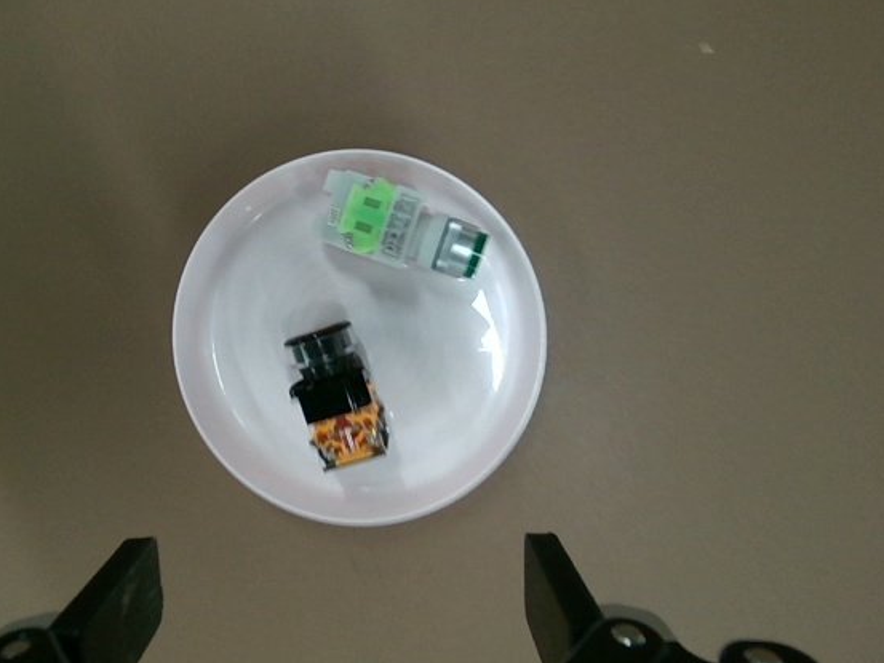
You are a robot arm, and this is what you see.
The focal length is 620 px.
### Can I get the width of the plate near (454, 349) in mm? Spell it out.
One hundred eighty-five millimetres

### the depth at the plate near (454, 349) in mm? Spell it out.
Three hundred thirteen millimetres

